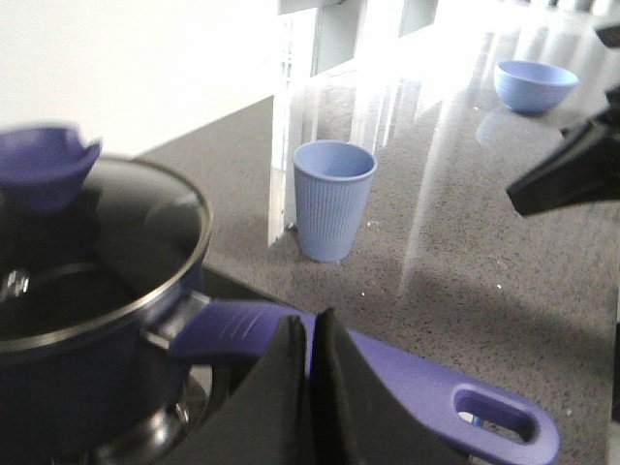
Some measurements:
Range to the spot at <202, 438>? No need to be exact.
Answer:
I'd estimate 6cm.
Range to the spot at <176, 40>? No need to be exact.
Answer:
I'd estimate 63cm.
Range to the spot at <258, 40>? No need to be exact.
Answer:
I'd estimate 80cm.
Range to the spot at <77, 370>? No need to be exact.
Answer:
I'd estimate 21cm.
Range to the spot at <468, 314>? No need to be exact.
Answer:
I'd estimate 45cm.
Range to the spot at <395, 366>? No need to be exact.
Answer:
I'd estimate 19cm.
